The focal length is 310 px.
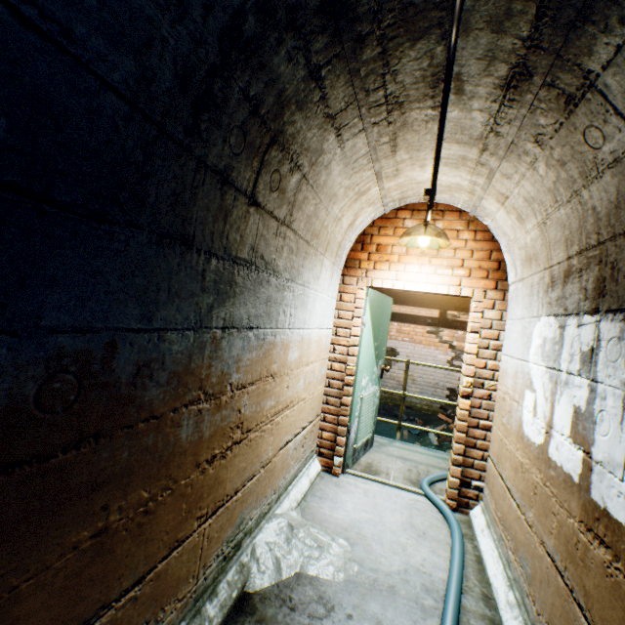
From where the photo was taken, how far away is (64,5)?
710 mm

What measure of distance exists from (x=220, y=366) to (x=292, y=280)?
3.06ft

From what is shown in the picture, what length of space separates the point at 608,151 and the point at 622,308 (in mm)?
693

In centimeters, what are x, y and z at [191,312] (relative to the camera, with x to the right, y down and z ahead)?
(-50, 0, 129)

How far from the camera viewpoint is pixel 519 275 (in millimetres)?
2725

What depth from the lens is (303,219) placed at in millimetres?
2201

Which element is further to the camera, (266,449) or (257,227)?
(266,449)

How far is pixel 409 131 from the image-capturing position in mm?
2133

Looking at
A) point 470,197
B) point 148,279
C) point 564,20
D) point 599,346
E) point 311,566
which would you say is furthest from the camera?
point 470,197

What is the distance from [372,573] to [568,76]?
9.94ft

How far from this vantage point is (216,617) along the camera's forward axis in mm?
1666

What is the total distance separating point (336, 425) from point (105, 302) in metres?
3.00

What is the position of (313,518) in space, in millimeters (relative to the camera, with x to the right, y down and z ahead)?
(13, 1765, 2684)

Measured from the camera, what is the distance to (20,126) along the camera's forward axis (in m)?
0.69

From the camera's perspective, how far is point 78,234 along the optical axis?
833 mm

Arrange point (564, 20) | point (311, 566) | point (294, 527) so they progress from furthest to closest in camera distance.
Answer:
1. point (294, 527)
2. point (311, 566)
3. point (564, 20)

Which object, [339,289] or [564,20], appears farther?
[339,289]

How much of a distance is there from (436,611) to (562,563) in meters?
0.88

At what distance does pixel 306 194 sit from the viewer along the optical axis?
82.7 inches

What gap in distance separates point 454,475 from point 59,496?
127 inches

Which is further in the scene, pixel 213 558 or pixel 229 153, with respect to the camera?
pixel 213 558

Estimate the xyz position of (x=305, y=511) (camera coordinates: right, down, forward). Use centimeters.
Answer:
(-6, 176, 276)

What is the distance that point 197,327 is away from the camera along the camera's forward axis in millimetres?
1339
